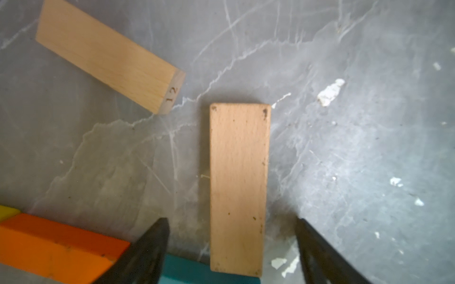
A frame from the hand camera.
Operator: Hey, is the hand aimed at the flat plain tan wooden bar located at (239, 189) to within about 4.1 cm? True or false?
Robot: true
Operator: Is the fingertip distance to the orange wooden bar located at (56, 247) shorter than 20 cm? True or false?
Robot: true
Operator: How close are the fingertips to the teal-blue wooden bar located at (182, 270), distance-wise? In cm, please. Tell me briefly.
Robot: About 4.1 cm.
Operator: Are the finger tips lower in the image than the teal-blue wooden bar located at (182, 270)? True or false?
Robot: False.
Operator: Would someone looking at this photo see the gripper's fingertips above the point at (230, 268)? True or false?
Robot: True.
